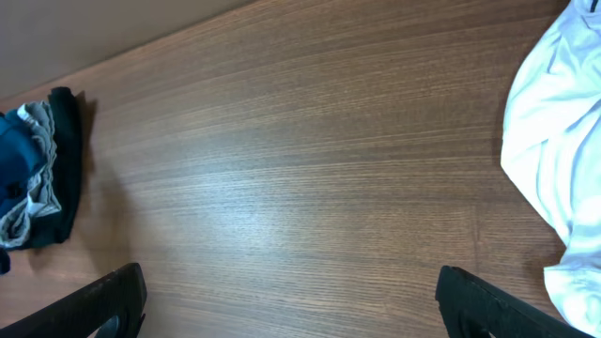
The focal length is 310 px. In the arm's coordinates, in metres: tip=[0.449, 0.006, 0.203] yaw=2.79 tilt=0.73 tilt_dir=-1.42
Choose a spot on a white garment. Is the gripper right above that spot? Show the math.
White garment: pixel (551, 128)
Spot straight below the gripper: (388, 245)
Gap right in the picture ≈ 0.133 m
Gap up in the picture ≈ 0.096 m
Picture right, in the arm's axes = (cos(yaw), sin(yaw)) = (cos(2.79), sin(2.79)) = (-0.939, 0.344)
Picture up, in the arm's axes = (-sin(yaw), cos(yaw)) = (-0.344, -0.939)
Move = gap right × picture right + gap up × picture up = 0.133 × (-0.939, 0.344) + 0.096 × (-0.344, -0.939) = (-0.158, -0.044) m
New position = tip + move = (0.449, 0.006) + (-0.158, -0.044) = (0.291, -0.038) m
Distance to move = √((-0.158)² + (-0.044)²) = 0.164 m
Lined up (within 0.02 m)? 0.164 ≥ 0.02, so no
